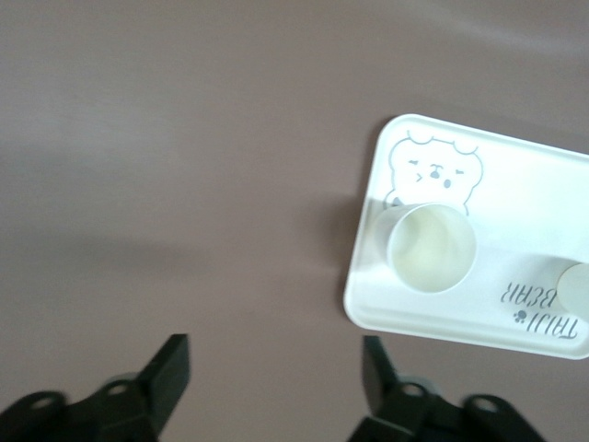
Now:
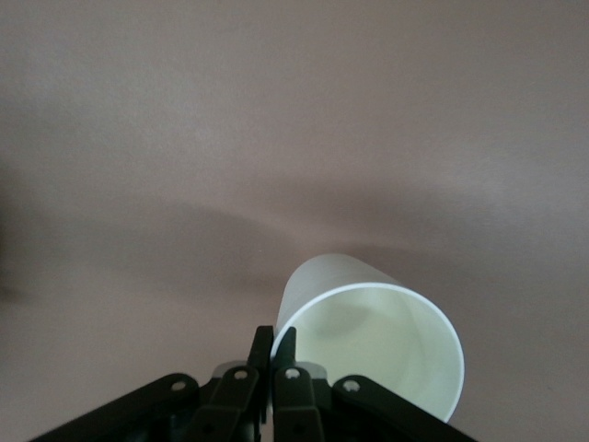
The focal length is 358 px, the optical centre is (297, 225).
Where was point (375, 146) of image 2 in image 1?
[53, 111]
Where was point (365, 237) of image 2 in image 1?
[59, 188]
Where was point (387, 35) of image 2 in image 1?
[46, 17]
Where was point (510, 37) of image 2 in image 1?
[153, 16]
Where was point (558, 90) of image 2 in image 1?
[203, 57]
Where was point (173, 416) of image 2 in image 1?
on the gripper
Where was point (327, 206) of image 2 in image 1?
[20, 164]
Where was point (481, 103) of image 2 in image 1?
[140, 70]
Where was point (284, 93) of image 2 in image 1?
out of view
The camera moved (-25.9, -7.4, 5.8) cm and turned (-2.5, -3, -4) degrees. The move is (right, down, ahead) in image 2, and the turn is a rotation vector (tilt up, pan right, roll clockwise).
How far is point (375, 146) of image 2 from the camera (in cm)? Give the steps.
Same point in image 1: (53, 111)
Lens distortion: small
Without the rotation = (53, 111) rotated by (2.5, 3, 4) degrees = (85, 82)
Parallax in x = 85 - 375 = -290 px
Pixels from centre = 85 - 297 = -212 px
Depth = (focal length * move right - pixels from centre * move ahead) / parallax = (358 * (-25.9) - (-212) * 5.8) / (-290) = (-9272.2 - (-1229.6)) / (-290) = -8042.6 / (-290) = 27.7 cm
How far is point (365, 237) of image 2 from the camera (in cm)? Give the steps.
Same point in image 1: (59, 188)
Lens distortion: small
Without the rotation = (59, 188) rotated by (2.5, 3, 4) degrees = (87, 158)
Parallax in x = 87 - 365 = -278 px
Pixels from centre = 87 - 297 = -210 px
Depth = (focal length * move right - pixels from centre * move ahead) / parallax = (358 * (-25.9) - (-210) * 5.8) / (-278) = (-9272.2 - (-1218)) / (-278) = -8054.2 / (-278) = 29.0 cm
